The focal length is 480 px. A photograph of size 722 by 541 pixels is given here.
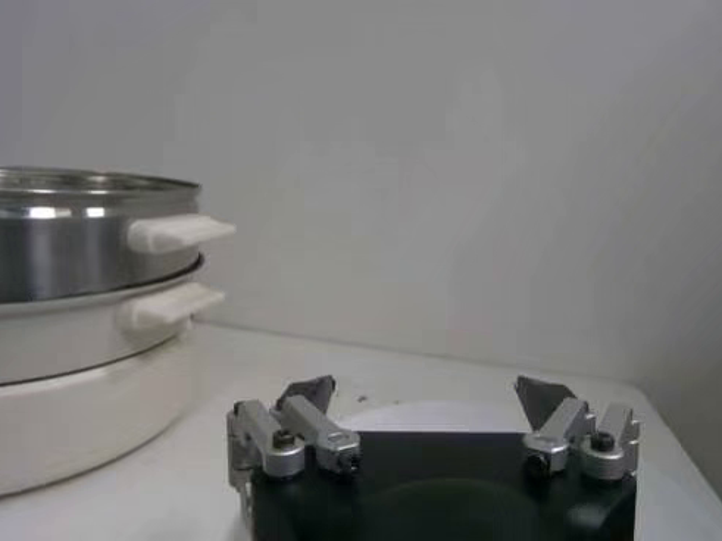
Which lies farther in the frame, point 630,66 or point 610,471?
point 630,66

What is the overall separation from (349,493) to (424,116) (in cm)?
54.5

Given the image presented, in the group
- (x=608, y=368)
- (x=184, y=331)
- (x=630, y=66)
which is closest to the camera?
(x=184, y=331)

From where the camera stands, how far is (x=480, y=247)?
0.618m

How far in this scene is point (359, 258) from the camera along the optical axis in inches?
26.17

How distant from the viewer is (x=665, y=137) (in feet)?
1.749

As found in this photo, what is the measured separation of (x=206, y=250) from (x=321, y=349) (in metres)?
0.226

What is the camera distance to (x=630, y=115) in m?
0.539

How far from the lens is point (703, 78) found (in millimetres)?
511

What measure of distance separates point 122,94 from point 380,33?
0.384m

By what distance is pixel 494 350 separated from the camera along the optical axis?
639 millimetres

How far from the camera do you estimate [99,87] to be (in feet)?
2.382

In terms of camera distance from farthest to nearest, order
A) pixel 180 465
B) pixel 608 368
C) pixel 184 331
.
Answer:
pixel 608 368, pixel 184 331, pixel 180 465

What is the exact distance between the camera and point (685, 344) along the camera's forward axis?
570mm

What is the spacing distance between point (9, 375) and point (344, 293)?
405mm

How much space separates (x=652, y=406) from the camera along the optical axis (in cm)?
59.6

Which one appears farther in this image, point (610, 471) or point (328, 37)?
point (328, 37)

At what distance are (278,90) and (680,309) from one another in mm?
590

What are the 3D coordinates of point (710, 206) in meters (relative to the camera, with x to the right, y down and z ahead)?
(0.415, -0.076, 0.533)

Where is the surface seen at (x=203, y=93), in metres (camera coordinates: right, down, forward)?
(-0.215, -0.245, 0.685)

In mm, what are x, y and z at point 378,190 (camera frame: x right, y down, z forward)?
(25, -106, 641)

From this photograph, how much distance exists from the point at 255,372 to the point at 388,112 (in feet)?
1.196

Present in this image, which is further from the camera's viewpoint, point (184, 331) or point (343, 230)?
point (343, 230)
